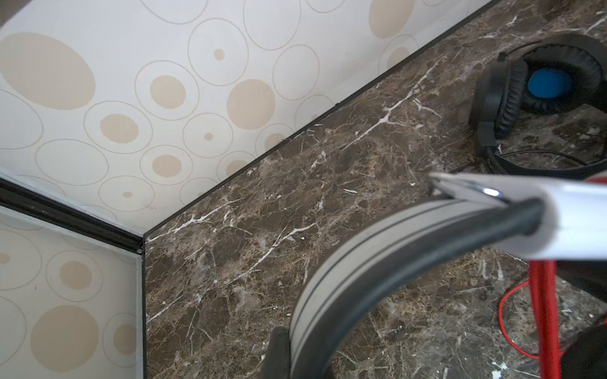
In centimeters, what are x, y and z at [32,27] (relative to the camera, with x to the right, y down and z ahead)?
(-35.7, -20.0, 32.3)

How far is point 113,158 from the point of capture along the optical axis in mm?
479

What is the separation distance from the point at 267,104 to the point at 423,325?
465mm

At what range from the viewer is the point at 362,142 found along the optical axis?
502 mm

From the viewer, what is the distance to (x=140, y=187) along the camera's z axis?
54.5 cm

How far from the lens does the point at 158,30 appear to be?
0.382 meters

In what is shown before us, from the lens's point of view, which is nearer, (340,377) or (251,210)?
(340,377)

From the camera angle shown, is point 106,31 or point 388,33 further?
point 388,33

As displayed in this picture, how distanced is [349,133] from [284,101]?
0.511 feet

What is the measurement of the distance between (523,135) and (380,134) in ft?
0.704

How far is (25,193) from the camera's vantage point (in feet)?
1.432

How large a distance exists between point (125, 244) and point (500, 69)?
79.7cm

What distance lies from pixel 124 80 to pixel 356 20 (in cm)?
43.0

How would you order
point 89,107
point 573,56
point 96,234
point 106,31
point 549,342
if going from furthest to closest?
point 96,234 → point 89,107 → point 106,31 → point 573,56 → point 549,342

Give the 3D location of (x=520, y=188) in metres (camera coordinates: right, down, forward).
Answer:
(0.049, 0.000, 0.058)

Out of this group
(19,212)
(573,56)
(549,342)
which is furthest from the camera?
(19,212)

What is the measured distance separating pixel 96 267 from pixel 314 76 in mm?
608

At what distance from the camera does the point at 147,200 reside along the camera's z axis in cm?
57.5

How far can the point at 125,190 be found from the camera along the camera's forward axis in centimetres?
53.5

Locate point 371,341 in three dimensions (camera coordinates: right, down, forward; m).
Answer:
(0.093, 0.195, 0.338)

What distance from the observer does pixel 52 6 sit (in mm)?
319

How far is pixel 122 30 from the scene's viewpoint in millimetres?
365

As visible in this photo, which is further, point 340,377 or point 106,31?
point 106,31
